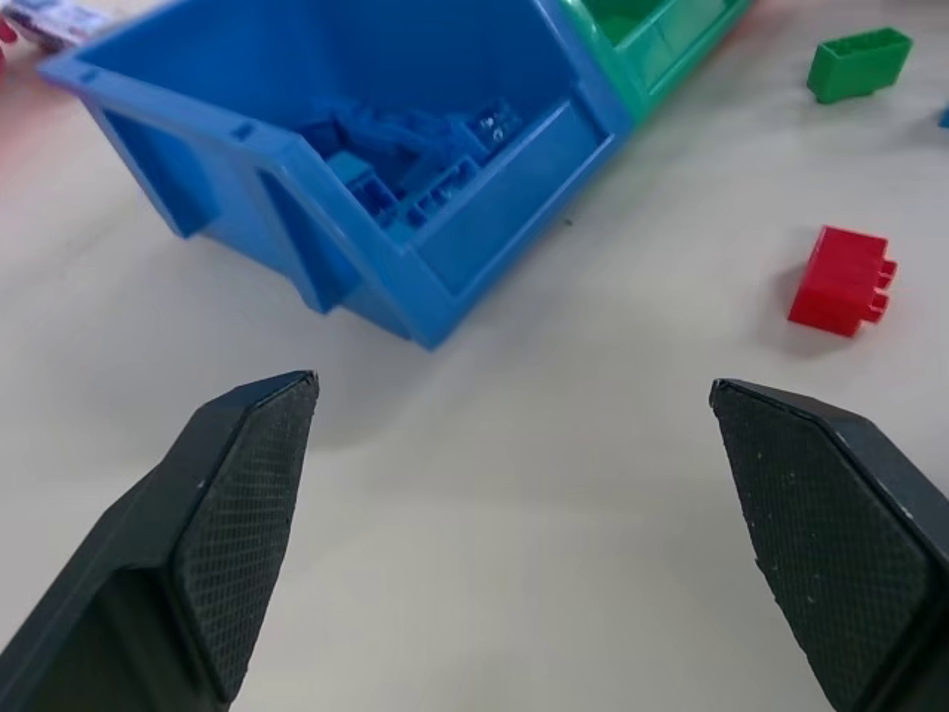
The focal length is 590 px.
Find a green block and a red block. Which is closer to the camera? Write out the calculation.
Green block: at (857, 66), depth ≈ 25.4 cm
Red block: at (848, 273), depth ≈ 18.4 cm
Compare the depths: 18.4 < 25.4
Answer: red block
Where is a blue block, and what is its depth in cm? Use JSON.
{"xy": [229, 129], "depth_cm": 17.1}
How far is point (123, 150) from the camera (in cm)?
24.7
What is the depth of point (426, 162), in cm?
25.9
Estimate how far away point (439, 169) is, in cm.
25.2
